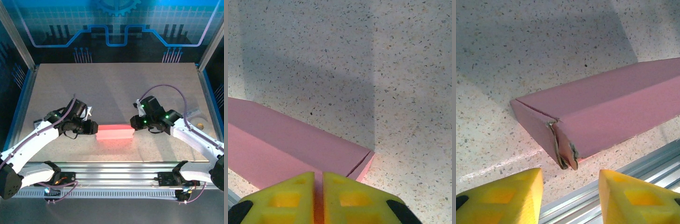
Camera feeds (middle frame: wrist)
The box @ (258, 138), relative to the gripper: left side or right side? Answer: For alignment with the box @ (258, 138), the direction of travel is left.
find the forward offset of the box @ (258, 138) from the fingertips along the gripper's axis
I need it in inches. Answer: The forward offset of the box @ (258, 138) from the gripper's fingertips along the gripper's axis is 1.5 inches.
